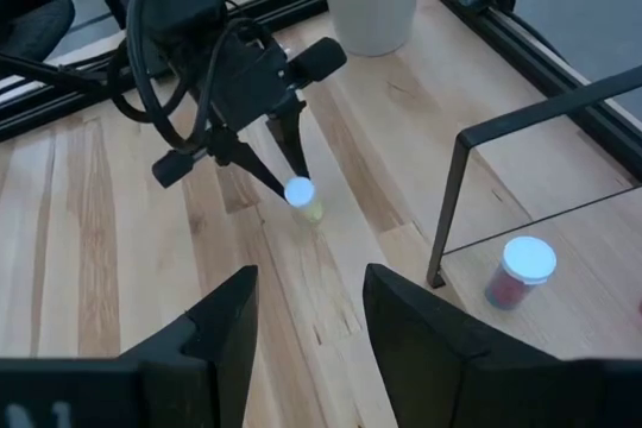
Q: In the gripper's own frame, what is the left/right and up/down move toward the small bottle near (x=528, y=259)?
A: right by 0.132 meters; down by 0.043 meters
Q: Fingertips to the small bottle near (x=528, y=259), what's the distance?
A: 0.170 meters
